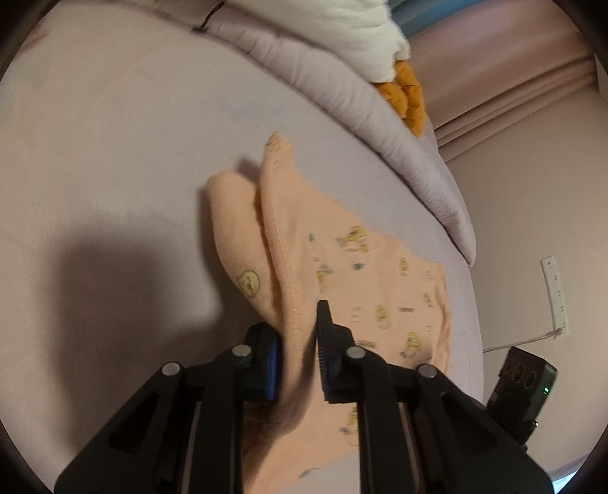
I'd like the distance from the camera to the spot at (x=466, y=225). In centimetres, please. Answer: 65.0
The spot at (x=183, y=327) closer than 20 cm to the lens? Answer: yes
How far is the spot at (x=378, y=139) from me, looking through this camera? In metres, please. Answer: 0.394
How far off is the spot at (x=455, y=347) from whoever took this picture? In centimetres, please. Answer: 42.9
